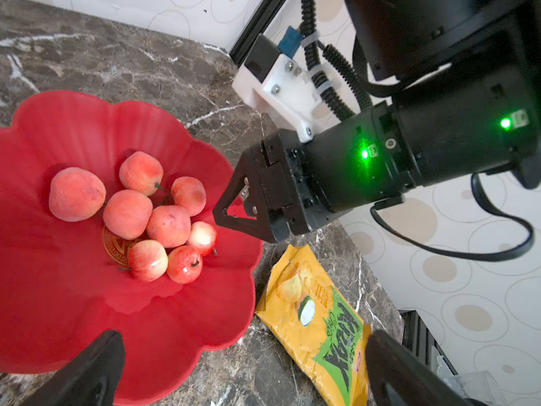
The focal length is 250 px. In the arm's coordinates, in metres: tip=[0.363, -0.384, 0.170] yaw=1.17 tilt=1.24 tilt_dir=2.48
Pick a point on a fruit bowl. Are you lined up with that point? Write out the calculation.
Fruit bowl: pixel (7, 288)
Spot straight below the gripper: (142, 376)
Gap right in the image ~ -0.091 m
Gap up in the image ~ 0.038 m
Image right, in the arm's axes = (cos(yaw), sin(yaw)) = (cos(1.17), sin(1.17)) = (0.390, 0.921)
Image up, in the arm's axes = (-sin(yaw), cos(yaw)) = (-0.921, 0.390)
Move = gap right * image right + gap up * image up = -0.091 * (0.390, 0.921) + 0.038 * (-0.921, 0.390) = (-0.070, -0.069) m
Goal = tip + move = (0.363, -0.384) + (-0.070, -0.069) = (0.293, -0.453) m
Length of the move = sqrt((-0.070)**2 + (-0.069)**2) = 0.098 m
Lined up (within 0.02 m)? 0.098 >= 0.02, so no
